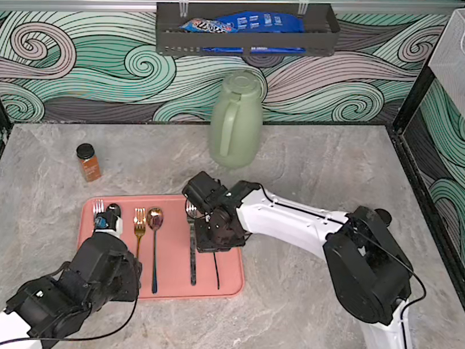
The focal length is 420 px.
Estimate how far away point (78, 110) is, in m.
1.243
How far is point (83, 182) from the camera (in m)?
1.097
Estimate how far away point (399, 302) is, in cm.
57.0
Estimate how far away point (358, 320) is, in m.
0.560
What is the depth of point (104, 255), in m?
0.578
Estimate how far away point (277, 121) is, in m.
1.273
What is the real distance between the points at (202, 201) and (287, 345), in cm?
35.0
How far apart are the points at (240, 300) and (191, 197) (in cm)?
27.5
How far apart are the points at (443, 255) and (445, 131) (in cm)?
31.6
